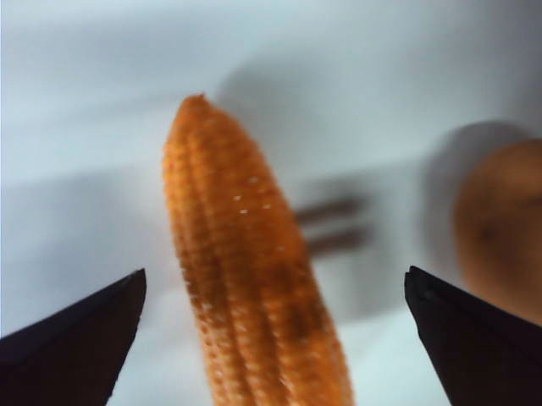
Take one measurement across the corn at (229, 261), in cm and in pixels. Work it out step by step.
Physical size ≈ 3.8 cm
Opposite edges: (182, 273), (304, 242)
Apparent size = √((304 - 182)² + (273 - 242)²) = 126 px
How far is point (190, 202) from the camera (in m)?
0.11
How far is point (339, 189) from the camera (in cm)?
16.5
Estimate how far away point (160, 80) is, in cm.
15.4
